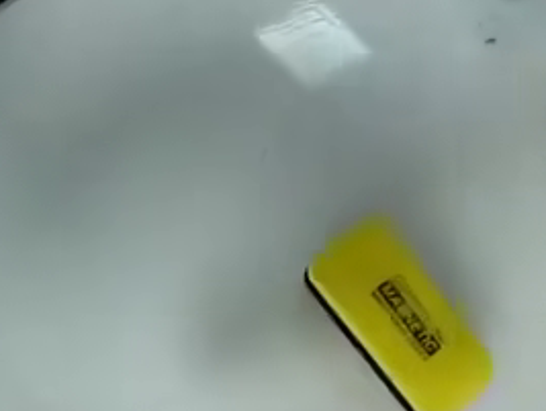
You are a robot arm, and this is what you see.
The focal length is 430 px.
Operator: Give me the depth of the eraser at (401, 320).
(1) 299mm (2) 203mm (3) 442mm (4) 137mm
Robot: 2
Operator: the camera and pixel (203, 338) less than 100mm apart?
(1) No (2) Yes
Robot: 1
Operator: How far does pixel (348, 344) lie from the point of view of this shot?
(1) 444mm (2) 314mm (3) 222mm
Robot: 3
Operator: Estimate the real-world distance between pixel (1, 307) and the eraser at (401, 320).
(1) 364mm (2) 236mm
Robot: 2
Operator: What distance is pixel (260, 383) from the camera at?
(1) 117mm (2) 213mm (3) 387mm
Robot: 2
